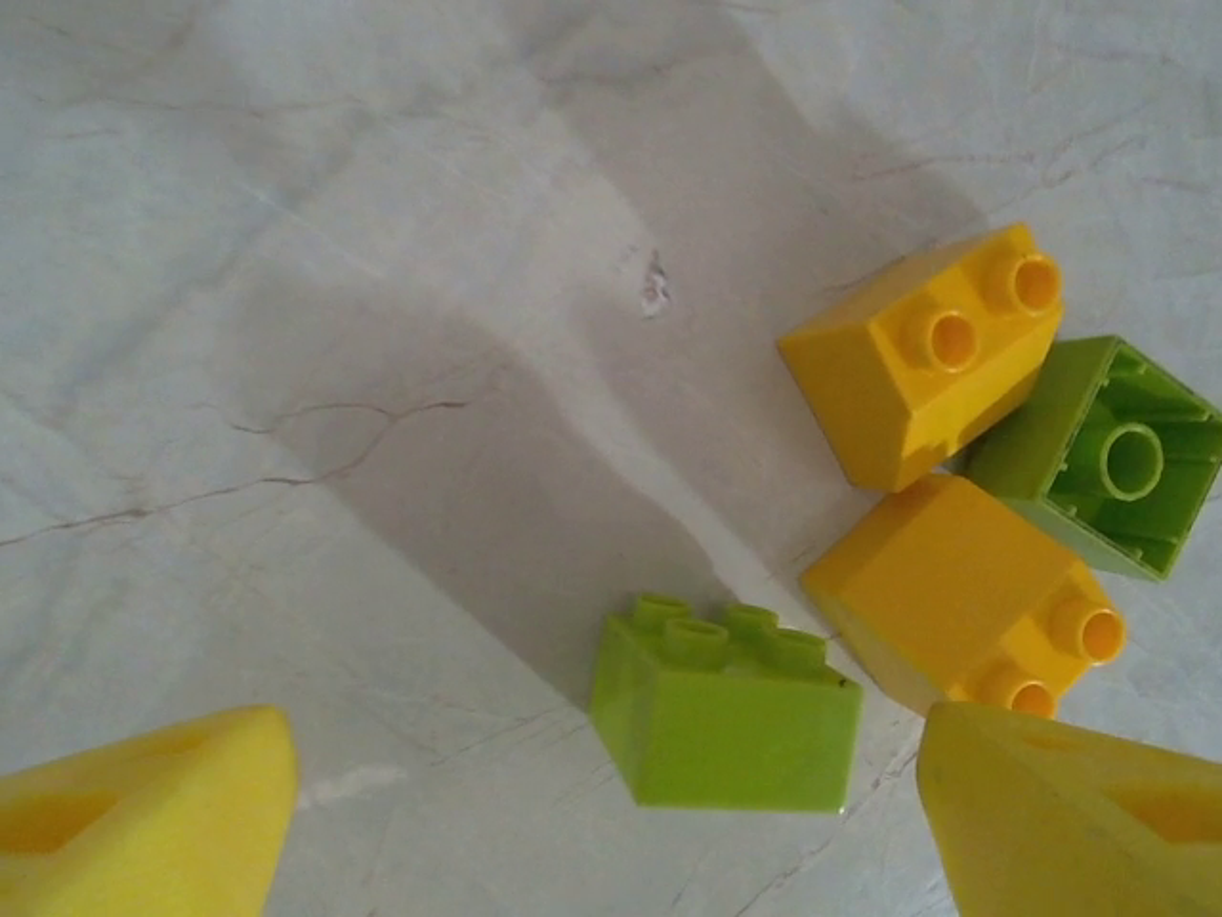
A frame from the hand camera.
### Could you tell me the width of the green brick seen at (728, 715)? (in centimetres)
4.1 cm or so.

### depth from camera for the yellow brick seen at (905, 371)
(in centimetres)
Estimated at 10.8 cm.

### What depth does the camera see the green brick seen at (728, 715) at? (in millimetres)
Around 102 mm.

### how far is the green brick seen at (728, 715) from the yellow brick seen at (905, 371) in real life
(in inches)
Estimated: 2.2 in.

